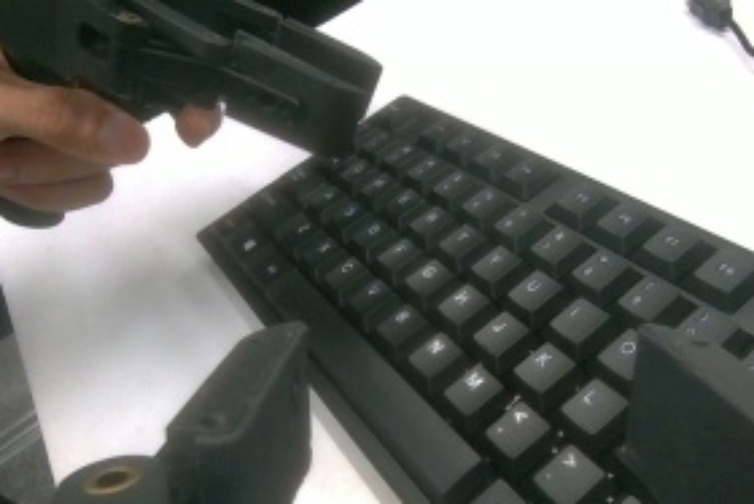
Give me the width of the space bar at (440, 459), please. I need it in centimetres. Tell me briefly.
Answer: Measured across, the space bar at (440, 459) comes to 1.8 cm.
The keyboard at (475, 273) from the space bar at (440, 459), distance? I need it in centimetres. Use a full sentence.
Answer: The segment joining the keyboard at (475, 273) and the space bar at (440, 459) has a length of 6.9 cm.
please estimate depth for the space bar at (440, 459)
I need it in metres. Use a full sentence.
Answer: Looking through the camera, the space bar at (440, 459) is about 0.161 m away.
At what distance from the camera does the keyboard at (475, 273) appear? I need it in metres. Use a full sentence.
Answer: The estimated depth of the keyboard at (475, 273) from the camera is 0.201 m.
